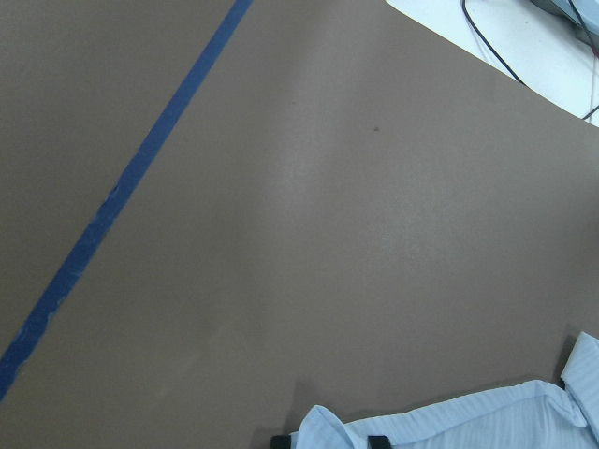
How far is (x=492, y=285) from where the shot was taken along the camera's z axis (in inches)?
11.32

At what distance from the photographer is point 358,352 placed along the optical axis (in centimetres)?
24.4

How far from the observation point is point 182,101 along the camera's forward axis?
26.1cm

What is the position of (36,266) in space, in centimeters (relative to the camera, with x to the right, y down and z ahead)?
(-12.6, 1.9, 20.7)

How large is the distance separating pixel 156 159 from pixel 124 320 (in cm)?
8.9

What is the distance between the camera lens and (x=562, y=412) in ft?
0.881

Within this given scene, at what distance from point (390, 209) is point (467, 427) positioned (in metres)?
0.136

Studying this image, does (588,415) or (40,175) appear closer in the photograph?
(40,175)

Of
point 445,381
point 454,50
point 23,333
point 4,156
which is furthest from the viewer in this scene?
point 454,50

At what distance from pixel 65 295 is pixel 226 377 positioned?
3.42 inches

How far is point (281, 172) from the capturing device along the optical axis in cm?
26.6

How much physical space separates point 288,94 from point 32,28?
15.2cm

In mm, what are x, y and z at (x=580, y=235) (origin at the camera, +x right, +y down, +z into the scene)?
(213, 6, 329)

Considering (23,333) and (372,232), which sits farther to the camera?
(372,232)

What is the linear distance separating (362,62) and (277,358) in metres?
0.216

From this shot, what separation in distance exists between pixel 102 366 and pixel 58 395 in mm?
21

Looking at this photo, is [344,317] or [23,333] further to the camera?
[344,317]

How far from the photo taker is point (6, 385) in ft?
0.617

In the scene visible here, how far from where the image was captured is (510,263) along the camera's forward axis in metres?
0.299

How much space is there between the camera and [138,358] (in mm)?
208

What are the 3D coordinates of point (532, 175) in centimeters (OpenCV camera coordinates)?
(17.8, -4.0, 33.3)

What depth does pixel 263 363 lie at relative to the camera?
8.88 inches

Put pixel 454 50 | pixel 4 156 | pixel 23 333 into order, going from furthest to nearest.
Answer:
pixel 454 50 > pixel 4 156 > pixel 23 333
